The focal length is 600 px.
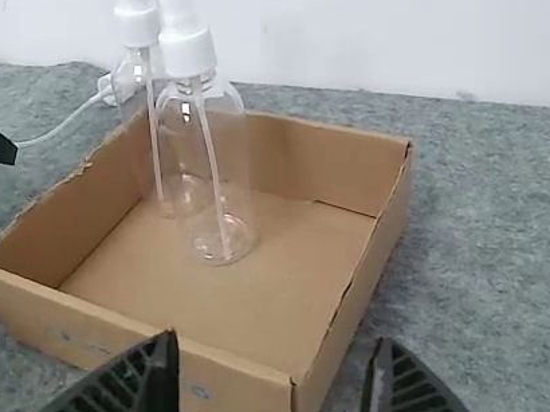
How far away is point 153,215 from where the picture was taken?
1.472ft

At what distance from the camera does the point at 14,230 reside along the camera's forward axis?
0.345 m

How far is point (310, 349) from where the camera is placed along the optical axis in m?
0.353

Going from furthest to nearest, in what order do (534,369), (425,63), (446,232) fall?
(425,63), (446,232), (534,369)

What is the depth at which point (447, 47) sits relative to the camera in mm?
542

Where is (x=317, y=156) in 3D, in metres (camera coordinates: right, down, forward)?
(0.029, -0.034, 0.419)

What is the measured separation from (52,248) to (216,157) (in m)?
0.121

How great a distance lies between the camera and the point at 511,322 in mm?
346

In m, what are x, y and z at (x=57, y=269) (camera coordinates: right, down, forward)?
(-0.142, 0.041, 0.385)

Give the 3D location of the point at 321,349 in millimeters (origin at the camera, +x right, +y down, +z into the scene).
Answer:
(21, 66, 279)

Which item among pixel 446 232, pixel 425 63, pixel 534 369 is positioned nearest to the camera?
pixel 534 369

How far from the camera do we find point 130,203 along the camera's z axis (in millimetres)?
447

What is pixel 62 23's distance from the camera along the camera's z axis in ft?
2.041

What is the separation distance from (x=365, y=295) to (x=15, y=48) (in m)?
0.515

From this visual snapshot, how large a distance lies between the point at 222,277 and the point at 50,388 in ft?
0.420

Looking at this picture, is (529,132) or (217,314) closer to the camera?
(217,314)

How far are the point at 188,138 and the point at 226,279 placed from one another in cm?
9.9

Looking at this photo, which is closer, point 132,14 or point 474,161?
point 132,14

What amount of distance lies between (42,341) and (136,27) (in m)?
0.189

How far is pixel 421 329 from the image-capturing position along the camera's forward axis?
347mm

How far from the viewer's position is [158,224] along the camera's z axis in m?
0.441

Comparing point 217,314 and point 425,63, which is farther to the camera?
point 425,63

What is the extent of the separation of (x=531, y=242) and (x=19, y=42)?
549 millimetres
